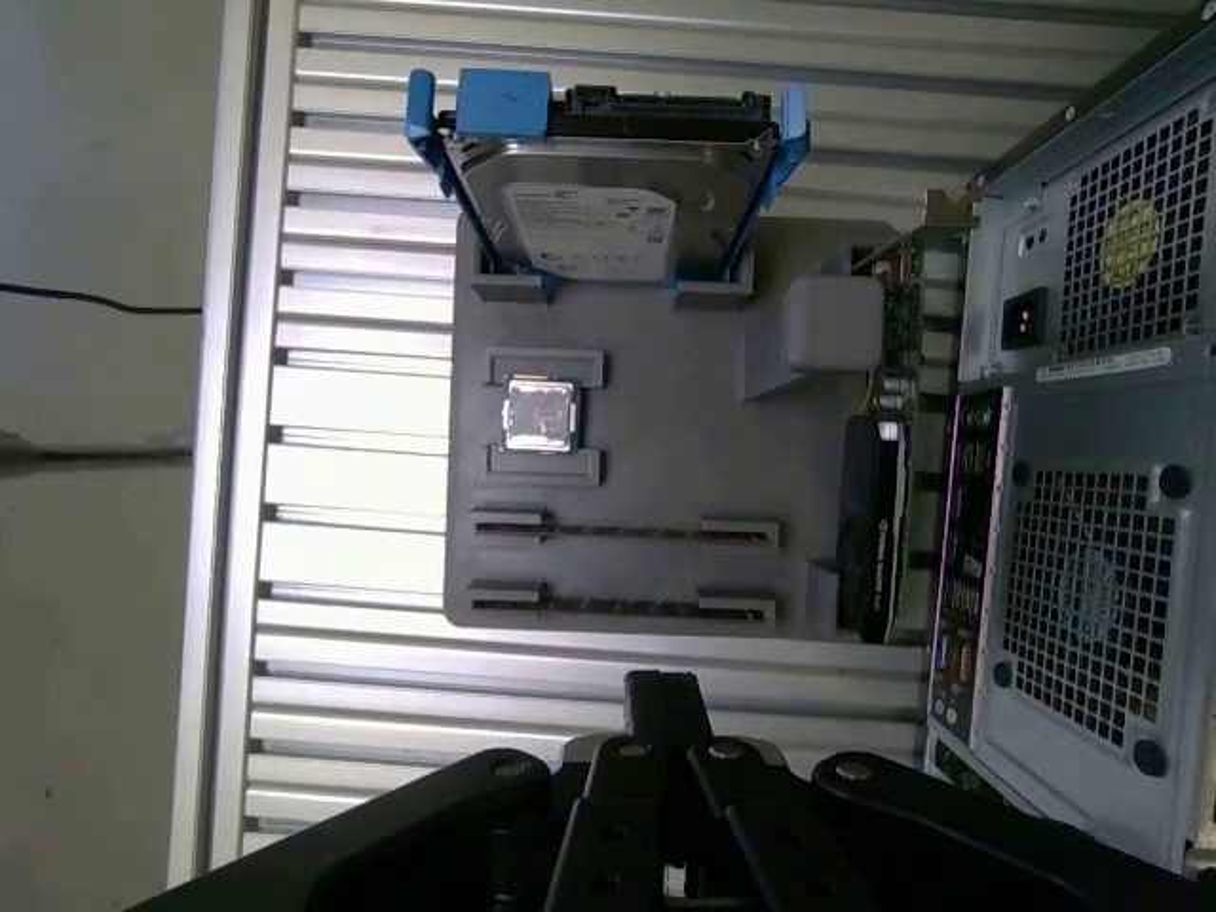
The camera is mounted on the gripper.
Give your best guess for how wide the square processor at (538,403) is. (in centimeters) Maybe 3.5 centimeters.
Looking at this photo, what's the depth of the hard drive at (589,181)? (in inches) 9.6 inches, roughly.
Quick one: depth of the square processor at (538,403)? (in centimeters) It's about 35.6 centimeters away.
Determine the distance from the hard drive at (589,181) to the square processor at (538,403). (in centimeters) About 13.2 centimeters, straight-line.
